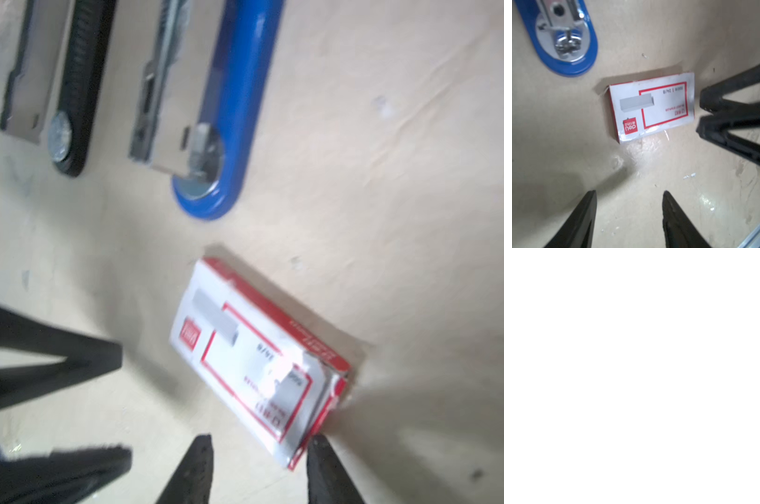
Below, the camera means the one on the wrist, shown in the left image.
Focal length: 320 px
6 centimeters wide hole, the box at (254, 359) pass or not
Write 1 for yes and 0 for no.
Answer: 1
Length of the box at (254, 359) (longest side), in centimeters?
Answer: 7.0
